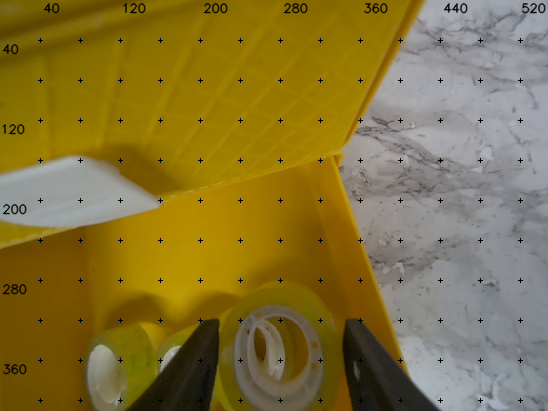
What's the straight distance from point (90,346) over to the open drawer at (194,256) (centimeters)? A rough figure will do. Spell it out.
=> eight centimetres
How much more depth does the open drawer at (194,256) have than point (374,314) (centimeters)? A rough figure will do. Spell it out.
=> five centimetres
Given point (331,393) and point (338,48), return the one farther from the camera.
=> point (331,393)
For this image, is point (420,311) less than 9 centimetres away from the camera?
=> no
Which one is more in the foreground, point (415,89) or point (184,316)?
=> point (184,316)
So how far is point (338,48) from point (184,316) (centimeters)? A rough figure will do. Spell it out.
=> seventeen centimetres
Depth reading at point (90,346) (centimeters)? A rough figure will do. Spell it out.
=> fifteen centimetres
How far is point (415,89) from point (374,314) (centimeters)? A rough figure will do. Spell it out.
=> eighteen centimetres
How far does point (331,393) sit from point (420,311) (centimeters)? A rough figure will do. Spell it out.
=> ten centimetres
